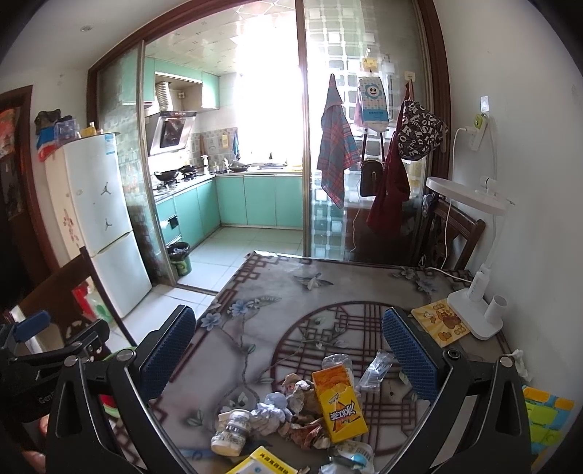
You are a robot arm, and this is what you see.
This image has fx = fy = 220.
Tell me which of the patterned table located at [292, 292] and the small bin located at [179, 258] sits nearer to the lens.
The patterned table.
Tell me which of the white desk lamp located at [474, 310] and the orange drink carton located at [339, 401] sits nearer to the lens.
The orange drink carton.
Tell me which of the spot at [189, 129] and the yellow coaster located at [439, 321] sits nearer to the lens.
The yellow coaster located at [439, 321].
